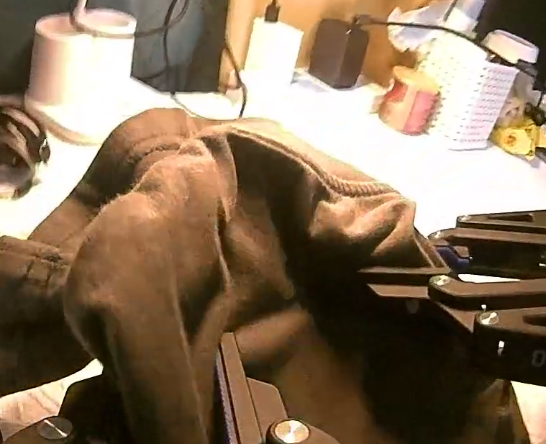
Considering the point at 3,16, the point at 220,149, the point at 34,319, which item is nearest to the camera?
the point at 34,319

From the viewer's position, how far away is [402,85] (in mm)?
454

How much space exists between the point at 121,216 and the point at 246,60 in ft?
1.171

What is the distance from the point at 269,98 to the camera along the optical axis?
39.0 centimetres

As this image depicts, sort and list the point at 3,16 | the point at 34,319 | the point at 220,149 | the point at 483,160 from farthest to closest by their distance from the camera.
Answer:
the point at 483,160 > the point at 3,16 > the point at 220,149 > the point at 34,319

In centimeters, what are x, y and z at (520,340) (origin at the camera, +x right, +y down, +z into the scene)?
(7.7, 3.4, 11.5)

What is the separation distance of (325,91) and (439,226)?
7.12 inches

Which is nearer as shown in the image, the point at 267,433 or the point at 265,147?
the point at 267,433

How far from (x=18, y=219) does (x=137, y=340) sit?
180 millimetres

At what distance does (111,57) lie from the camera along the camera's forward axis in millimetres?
314

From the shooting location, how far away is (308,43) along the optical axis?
1.459 ft

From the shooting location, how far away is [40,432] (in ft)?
0.228

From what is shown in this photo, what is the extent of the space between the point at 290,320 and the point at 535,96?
0.592 m

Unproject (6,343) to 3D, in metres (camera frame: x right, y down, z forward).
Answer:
(-0.072, 0.034, 0.102)

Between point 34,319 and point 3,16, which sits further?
point 3,16

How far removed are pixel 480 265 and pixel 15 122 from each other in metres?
0.275

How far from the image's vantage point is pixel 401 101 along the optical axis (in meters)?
0.463

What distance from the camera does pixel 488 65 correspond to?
419 millimetres

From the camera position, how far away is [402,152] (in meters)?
0.442

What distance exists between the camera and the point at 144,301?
0.278 ft

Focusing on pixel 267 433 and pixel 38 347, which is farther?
pixel 38 347

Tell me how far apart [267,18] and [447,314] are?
342 mm

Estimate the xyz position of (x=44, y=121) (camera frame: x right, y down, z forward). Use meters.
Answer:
(-0.172, -0.080, 0.299)
